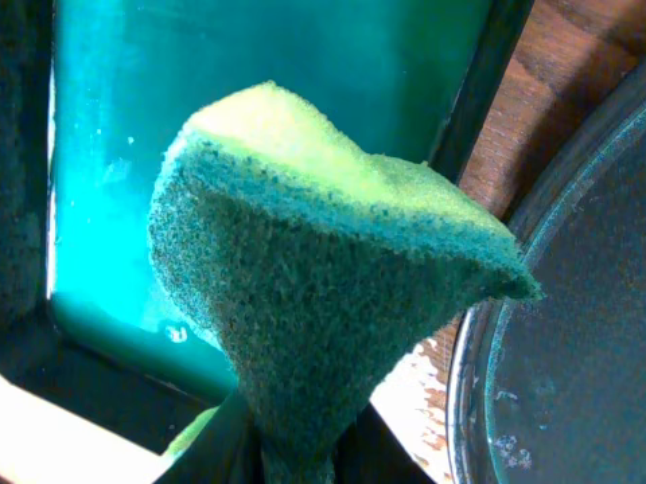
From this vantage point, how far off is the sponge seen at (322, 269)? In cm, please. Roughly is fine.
6 cm.
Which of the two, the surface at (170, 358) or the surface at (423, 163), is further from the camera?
The surface at (170, 358).
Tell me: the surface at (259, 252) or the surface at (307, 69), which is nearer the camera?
The surface at (259, 252).
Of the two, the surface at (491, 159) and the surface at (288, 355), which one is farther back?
The surface at (491, 159).
